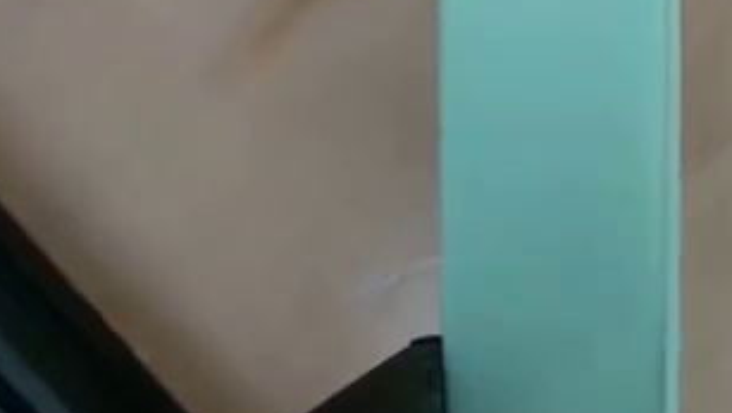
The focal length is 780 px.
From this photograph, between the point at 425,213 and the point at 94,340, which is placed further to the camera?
the point at 94,340

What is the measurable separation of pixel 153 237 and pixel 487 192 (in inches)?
3.44

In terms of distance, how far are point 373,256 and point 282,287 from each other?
20 mm

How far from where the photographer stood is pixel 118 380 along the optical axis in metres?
0.163

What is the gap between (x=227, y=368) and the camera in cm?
16.3

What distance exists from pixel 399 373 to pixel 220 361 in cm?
8.1

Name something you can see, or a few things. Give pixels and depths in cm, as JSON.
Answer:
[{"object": "pale green stapler", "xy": [559, 251], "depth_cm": 9.1}]

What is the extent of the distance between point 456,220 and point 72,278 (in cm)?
10.3

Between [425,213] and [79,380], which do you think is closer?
[425,213]

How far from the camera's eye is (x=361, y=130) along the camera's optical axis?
0.141 metres

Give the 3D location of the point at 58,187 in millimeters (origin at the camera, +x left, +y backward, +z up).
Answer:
(58, -166, 4)

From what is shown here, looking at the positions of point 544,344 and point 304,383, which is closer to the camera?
point 544,344

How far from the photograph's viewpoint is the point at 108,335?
16.8 centimetres

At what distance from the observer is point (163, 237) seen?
0.527 feet

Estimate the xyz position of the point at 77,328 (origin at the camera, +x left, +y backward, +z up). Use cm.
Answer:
(5.5, -16.4, -2.4)

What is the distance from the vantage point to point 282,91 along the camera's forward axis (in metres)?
0.144

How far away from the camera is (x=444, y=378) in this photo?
95 millimetres

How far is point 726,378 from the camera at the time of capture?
12.7 cm
